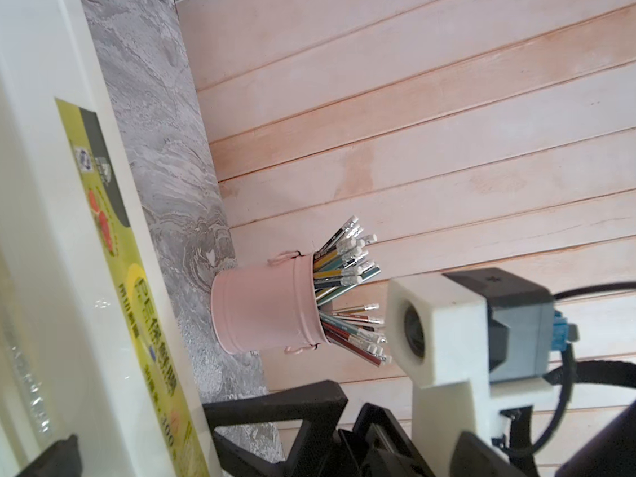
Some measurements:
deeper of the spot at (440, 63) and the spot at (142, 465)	The spot at (440, 63).
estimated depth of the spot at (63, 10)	118 millimetres.
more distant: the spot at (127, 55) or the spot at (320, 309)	The spot at (320, 309).
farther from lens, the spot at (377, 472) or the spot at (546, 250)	The spot at (546, 250).
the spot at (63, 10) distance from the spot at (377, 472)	202 millimetres.
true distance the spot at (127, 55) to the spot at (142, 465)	322 millimetres.
